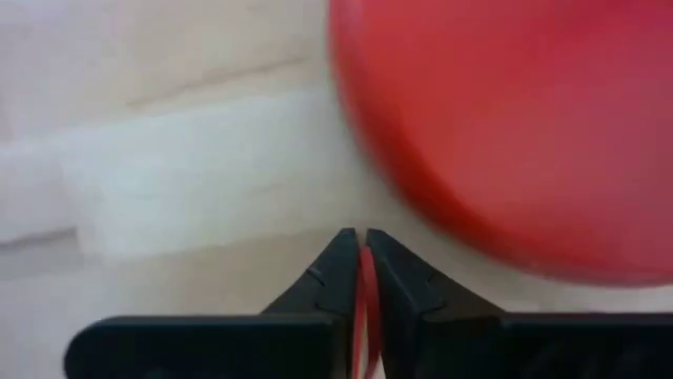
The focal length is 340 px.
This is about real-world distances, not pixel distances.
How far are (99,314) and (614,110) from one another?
6.99 inches

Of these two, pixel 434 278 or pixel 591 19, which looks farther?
pixel 591 19

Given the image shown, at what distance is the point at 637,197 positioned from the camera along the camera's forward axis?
0.102 meters

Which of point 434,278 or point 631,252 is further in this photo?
point 631,252

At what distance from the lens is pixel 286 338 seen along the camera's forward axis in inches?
1.38

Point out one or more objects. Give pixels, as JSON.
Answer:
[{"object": "red band", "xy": [365, 290]}]

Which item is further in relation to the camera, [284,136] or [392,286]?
[284,136]

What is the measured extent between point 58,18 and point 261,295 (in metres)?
0.110

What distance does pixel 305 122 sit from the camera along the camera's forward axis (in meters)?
0.108

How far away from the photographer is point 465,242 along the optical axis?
108 mm

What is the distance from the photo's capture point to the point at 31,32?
0.357 feet

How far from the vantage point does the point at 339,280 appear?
0.071 meters

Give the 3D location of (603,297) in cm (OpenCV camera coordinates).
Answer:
(8.6, 3.5, 10.9)

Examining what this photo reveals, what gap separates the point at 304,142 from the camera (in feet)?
0.357

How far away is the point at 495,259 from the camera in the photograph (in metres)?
0.108

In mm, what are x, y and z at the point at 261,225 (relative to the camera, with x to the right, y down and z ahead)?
(-24, 12, 111)

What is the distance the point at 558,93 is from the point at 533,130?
1.4cm

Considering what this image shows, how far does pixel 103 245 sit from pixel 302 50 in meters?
0.091
